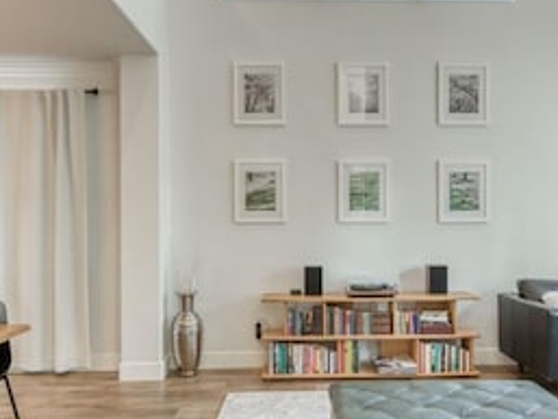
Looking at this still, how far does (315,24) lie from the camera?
197 inches

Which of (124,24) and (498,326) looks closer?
(124,24)

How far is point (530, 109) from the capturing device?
4.97m

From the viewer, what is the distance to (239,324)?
4964 millimetres

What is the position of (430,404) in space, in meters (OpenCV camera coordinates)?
(0.71, 0.90, 2.66)

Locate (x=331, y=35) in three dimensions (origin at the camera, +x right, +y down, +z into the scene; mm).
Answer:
(462, -1486, 5011)

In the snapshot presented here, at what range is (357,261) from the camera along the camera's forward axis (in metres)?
4.96

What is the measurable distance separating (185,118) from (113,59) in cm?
73

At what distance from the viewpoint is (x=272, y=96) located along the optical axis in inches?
196

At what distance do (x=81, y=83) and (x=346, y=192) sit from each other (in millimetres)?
2376

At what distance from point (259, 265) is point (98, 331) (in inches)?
56.0

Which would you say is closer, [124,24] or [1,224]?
[124,24]

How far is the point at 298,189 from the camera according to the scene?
196 inches

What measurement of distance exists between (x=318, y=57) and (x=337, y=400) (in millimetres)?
3139

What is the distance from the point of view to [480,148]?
4966 millimetres

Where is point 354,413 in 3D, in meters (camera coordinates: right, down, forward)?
(0.34, 0.89, 2.55)

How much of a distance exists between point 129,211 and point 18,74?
4.88 ft

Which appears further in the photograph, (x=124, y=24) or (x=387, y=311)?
(x=387, y=311)

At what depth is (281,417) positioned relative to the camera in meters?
3.66

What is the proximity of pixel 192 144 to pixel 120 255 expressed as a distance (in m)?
1.08

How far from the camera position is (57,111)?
4.89m
